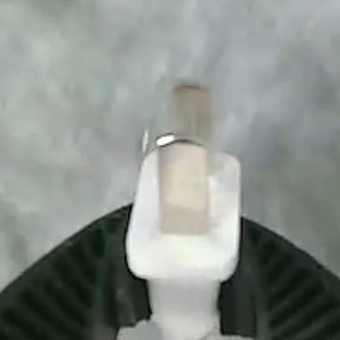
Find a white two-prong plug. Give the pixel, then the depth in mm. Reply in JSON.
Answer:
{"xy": [181, 195], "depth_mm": 112}

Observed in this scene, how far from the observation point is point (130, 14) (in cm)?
13.3

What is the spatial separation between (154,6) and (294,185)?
0.04m

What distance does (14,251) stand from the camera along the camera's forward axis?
161mm

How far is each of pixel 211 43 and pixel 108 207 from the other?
0.04m

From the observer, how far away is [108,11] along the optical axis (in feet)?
0.44

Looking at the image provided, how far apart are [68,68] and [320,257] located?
63 millimetres

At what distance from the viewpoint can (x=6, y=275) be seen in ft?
0.54

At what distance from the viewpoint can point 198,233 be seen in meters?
0.11

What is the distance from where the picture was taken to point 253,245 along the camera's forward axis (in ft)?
0.39

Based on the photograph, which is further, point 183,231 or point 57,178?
point 57,178

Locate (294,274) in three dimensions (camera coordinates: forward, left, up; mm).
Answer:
(111, -18, -15)

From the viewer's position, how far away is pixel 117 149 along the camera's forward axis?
147 mm

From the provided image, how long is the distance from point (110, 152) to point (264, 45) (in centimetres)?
3.6

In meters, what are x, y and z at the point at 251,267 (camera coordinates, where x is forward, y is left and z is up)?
(0.113, -0.012, -0.014)

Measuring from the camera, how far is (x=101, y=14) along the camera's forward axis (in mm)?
134
